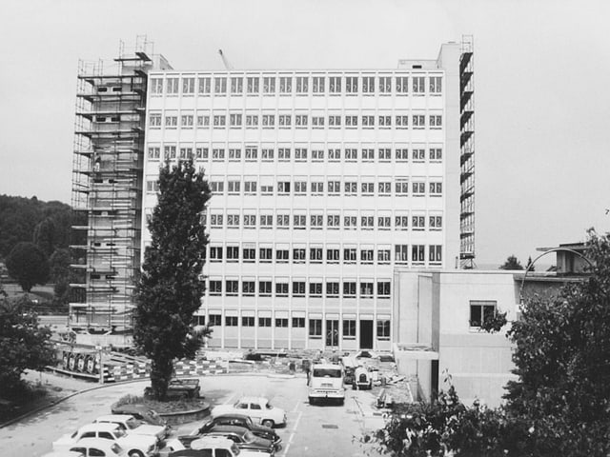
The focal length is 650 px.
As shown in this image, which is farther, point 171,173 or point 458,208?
point 458,208

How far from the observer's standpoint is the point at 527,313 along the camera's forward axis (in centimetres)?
1484

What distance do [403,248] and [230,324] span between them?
2126cm

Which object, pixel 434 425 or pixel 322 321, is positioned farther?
pixel 322 321

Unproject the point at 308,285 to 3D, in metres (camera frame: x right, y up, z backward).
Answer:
(0.37, -6.36, -72.44)

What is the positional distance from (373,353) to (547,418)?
5370cm

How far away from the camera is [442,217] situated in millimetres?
71938

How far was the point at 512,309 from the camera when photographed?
3158cm

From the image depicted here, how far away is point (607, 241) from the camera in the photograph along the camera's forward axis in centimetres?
1392

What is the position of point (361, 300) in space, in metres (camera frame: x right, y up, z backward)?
(6.33, -8.03, -72.06)

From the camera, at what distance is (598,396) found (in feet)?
44.3

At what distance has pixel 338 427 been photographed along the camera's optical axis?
3139 centimetres

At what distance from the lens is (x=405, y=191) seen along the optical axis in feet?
238

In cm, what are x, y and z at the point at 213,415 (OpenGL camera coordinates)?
(-434, -884, -3047)

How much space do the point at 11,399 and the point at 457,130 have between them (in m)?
54.3

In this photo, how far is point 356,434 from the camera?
29812 millimetres

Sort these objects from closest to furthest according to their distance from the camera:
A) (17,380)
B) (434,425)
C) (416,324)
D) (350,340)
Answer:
(434,425)
(17,380)
(416,324)
(350,340)

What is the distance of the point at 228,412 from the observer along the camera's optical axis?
98.2 ft

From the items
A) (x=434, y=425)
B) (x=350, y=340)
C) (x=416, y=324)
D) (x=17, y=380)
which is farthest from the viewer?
(x=350, y=340)

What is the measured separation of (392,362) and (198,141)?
1322 inches

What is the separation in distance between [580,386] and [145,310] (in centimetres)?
2461

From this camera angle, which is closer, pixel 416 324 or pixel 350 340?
pixel 416 324

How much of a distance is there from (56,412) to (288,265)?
40854mm
